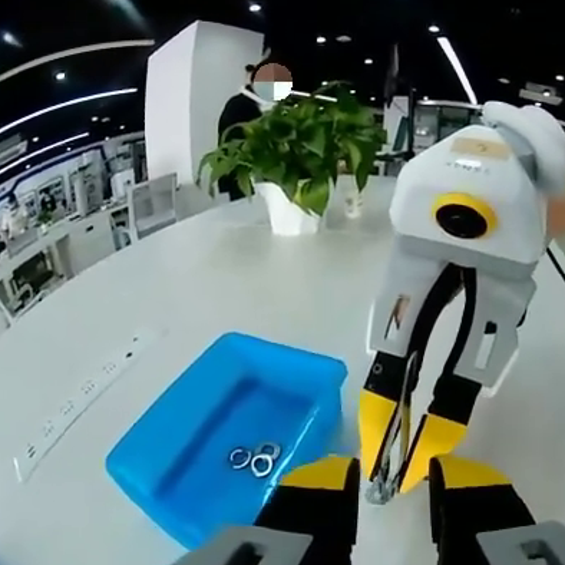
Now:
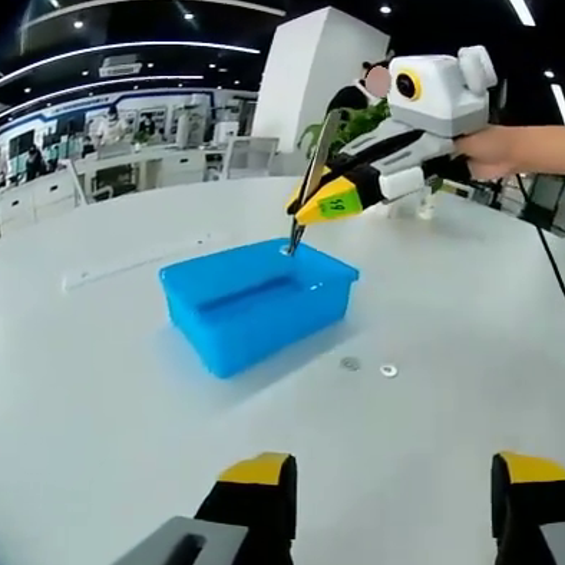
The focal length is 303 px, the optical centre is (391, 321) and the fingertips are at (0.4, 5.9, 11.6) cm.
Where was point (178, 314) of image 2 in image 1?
[145, 504]
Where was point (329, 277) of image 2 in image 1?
[309, 380]
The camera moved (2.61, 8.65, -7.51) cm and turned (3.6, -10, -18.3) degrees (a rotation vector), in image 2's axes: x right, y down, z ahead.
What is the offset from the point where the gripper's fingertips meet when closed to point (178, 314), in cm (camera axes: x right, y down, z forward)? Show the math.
In image 1: (145, 504)
Lens distortion: too large to triangulate
Depth ≈ 20.9 cm
Right of the camera ≈ -17.9 cm
Down from the camera ≈ -0.6 cm
Offset = (right, down, depth) − fingertips = (-17.9, -0.6, 20.9) − (0.4, 5.9, 11.6) = (-18.3, -6.5, 9.3) cm
Between the fingers? no
